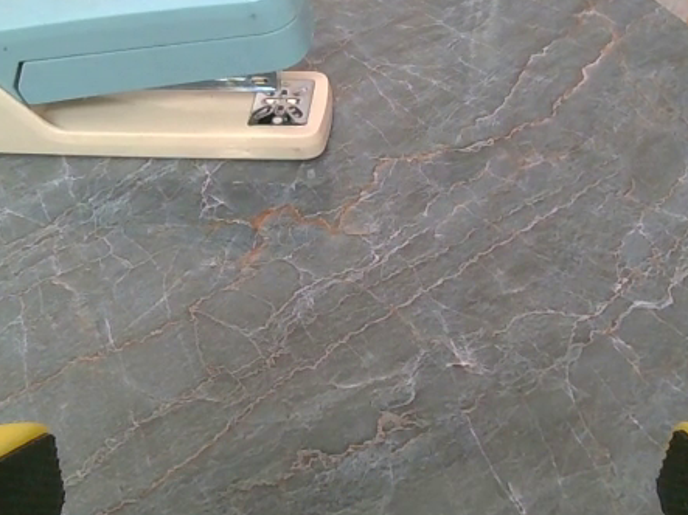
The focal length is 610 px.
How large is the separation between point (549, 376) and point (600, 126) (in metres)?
0.109

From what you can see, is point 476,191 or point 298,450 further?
point 476,191

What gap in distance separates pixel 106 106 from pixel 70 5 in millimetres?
41

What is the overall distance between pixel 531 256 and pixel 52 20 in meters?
0.171

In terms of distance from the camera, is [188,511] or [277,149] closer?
[188,511]

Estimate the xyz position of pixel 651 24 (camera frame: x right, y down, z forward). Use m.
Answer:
(0.139, -0.105, 0.263)

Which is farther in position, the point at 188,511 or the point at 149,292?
the point at 149,292

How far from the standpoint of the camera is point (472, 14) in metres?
0.276

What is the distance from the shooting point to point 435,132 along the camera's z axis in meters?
0.229

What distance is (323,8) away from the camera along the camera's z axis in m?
0.286

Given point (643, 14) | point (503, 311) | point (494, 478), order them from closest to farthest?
point (494, 478)
point (503, 311)
point (643, 14)

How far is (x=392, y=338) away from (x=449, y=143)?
8.5 cm

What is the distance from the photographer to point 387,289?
0.620 feet

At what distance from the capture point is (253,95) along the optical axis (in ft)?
0.732

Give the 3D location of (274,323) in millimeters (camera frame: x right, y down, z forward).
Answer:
(-21, 20, 184)

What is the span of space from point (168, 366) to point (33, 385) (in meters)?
0.039

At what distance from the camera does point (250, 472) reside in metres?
0.159

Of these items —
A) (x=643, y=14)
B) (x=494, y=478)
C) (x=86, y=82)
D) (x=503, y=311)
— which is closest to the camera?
(x=494, y=478)

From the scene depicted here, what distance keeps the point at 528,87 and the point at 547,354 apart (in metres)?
0.120

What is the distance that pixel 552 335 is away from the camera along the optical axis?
0.176 m

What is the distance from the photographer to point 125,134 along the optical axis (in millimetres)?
224

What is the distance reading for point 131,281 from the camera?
0.647ft

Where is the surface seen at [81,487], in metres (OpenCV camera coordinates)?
(-0.067, 0.059, 0.159)
